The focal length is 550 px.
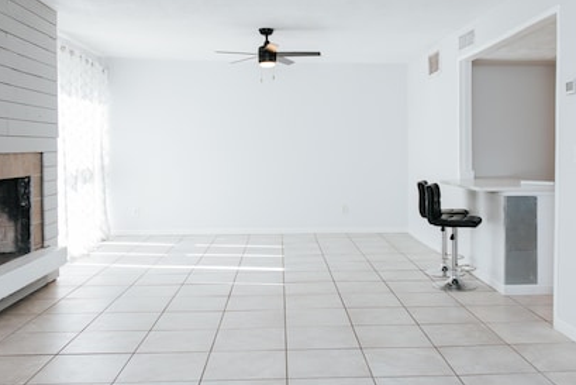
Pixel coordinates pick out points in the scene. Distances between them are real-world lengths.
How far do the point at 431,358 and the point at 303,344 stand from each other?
846 mm

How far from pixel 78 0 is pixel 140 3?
552 millimetres

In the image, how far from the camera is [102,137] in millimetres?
7899

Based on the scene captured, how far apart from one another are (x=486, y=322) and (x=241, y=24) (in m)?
3.84

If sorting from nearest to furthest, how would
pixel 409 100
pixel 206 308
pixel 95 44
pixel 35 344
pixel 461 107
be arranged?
pixel 35 344 < pixel 206 308 < pixel 461 107 < pixel 95 44 < pixel 409 100

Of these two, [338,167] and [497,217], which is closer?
[497,217]

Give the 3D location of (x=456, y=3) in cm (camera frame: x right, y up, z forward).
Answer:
(158, 176, 499)

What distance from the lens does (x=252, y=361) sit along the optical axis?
3507mm

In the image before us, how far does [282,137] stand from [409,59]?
228 cm

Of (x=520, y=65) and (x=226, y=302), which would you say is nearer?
(x=226, y=302)

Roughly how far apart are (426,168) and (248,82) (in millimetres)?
3026

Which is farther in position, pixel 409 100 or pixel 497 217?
pixel 409 100

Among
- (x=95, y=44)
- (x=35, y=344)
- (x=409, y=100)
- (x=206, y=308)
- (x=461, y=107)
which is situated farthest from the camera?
(x=409, y=100)

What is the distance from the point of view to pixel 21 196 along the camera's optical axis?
500 cm

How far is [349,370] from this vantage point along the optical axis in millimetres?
3342

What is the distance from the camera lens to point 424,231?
767cm

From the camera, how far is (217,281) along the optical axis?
5625 millimetres

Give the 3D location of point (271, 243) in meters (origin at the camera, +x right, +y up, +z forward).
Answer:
(-0.23, -0.71, 7.84)

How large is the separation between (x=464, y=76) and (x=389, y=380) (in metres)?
3.84

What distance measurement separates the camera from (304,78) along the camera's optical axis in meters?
8.55

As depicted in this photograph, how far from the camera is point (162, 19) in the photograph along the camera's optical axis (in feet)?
18.8

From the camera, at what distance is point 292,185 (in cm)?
866

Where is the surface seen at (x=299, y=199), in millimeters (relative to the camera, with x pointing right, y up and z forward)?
(182, -104, 8694)
